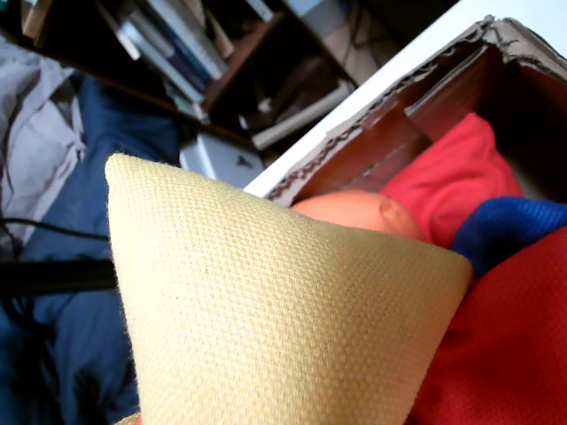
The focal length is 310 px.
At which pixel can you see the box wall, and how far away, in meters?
(372, 132), 0.111 meters

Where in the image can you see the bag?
(265, 328)

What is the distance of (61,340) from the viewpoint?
0.468 m

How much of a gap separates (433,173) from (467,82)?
37 mm

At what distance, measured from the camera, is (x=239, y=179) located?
0.723m

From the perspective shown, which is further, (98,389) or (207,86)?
(207,86)

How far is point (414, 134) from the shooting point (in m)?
0.119

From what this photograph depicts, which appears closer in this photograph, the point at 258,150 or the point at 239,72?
the point at 239,72

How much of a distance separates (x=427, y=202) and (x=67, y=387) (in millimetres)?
511

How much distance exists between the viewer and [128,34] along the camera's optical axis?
475 millimetres

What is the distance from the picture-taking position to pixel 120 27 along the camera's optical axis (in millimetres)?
473

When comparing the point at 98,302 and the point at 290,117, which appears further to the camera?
the point at 290,117

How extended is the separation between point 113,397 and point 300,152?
0.429 metres

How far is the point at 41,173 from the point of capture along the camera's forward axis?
68.2 centimetres

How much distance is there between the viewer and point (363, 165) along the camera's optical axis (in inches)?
5.24

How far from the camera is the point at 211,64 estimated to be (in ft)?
1.787

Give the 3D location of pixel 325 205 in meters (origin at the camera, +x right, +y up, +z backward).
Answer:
(0.017, 0.004, -0.116)

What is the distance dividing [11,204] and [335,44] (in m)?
0.864

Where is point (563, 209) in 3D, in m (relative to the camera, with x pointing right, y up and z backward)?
(0.070, 0.002, -0.075)
